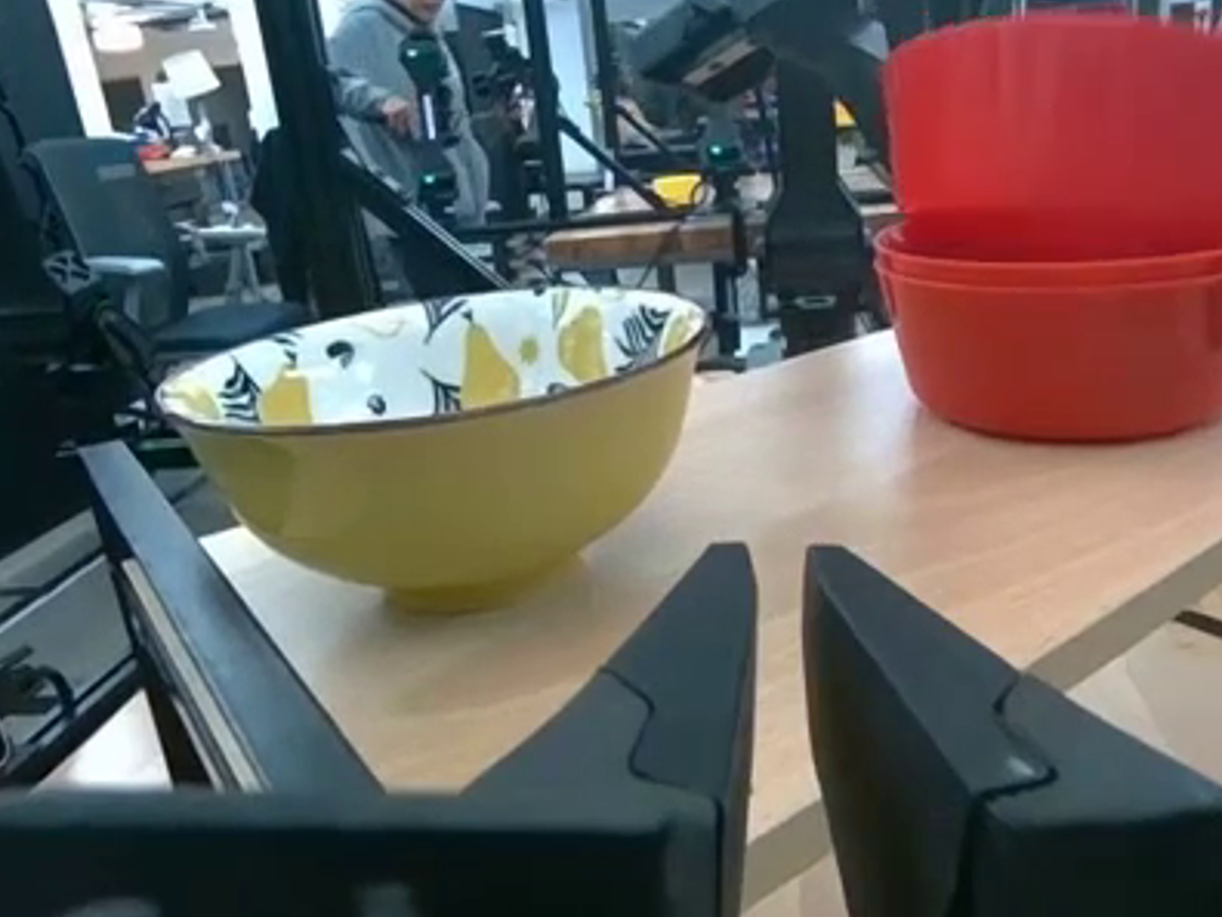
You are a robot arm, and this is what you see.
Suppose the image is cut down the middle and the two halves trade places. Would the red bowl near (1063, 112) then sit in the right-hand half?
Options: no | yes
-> no
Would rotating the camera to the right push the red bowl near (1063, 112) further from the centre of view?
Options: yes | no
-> no
